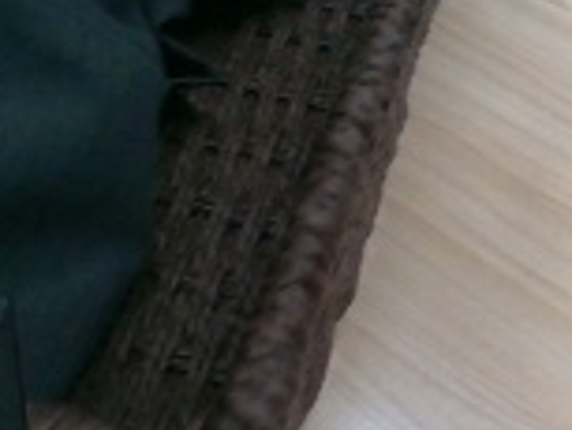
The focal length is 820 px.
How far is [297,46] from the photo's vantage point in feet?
0.984

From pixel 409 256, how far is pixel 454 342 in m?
0.033

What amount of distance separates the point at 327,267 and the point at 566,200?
12.7cm

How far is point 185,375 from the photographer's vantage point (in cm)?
23.4

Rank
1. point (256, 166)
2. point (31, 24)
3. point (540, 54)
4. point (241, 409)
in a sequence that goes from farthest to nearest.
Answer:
1. point (540, 54)
2. point (256, 166)
3. point (31, 24)
4. point (241, 409)

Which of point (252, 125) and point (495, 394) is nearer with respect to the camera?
point (495, 394)

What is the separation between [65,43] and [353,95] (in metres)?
0.077

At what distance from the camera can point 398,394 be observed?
236 mm

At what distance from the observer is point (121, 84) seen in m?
0.223

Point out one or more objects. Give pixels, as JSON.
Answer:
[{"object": "basket", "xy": [274, 263]}]

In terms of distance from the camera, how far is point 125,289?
22.8 cm

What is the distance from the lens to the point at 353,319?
0.249 meters

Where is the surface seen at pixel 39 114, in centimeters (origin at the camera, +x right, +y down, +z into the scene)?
(-6.3, -2.5, 21.2)

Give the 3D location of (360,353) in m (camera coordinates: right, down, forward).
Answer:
(0.023, 0.042, 0.243)

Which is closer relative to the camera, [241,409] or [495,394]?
[241,409]

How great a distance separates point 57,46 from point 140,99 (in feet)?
0.083

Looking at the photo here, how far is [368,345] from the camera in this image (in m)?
0.244

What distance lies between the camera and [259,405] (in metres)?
0.158
